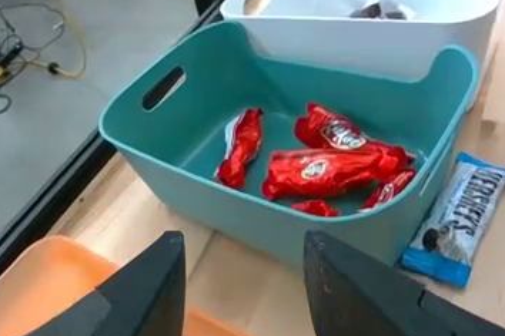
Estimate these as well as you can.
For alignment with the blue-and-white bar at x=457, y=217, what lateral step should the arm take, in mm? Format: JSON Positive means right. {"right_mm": 128}
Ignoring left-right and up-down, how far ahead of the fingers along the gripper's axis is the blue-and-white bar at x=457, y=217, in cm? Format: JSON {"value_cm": 13.2}
